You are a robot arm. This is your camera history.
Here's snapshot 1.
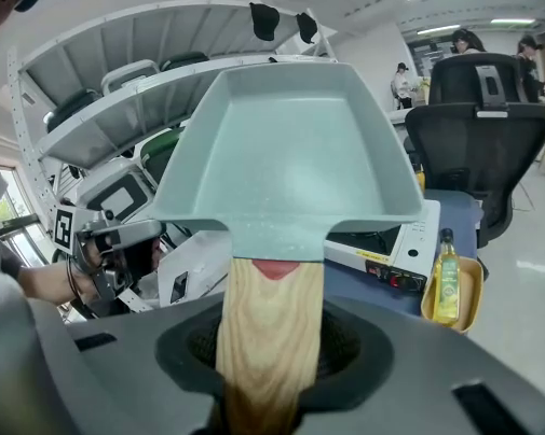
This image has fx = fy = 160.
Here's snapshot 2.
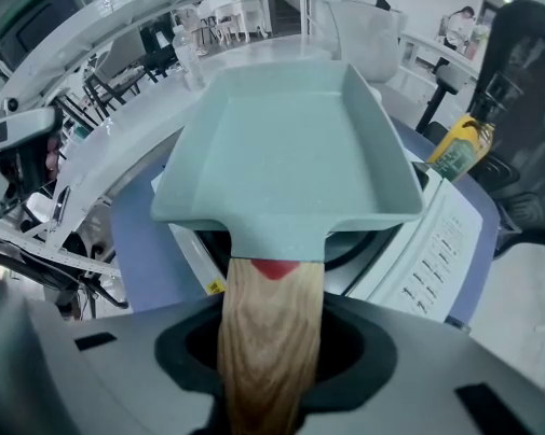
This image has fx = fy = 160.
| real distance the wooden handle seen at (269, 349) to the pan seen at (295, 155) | 14 cm |
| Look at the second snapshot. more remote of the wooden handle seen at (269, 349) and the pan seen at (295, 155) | The pan |
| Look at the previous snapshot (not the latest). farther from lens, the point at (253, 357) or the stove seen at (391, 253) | The stove seen at (391, 253) |
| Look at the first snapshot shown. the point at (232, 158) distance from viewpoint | 14 cm |
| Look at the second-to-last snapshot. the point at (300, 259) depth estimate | 8 cm |
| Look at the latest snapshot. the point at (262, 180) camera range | 13 cm |
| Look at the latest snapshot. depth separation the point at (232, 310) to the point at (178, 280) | 14 cm |
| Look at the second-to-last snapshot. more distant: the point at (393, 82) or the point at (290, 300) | The point at (393, 82) |
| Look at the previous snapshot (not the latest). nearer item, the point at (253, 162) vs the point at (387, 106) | The point at (253, 162) |
